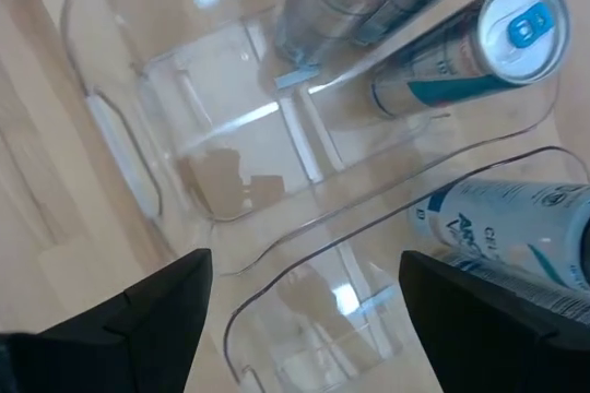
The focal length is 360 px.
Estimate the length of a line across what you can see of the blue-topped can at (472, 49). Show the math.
True span ≈ 12.2 cm
Edges: (376, 74), (569, 26)
Span in the image = √((569 − 376)² + (74 − 26)²) = 199 px
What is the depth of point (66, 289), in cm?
28.2
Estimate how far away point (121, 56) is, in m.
0.271
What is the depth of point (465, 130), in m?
0.324
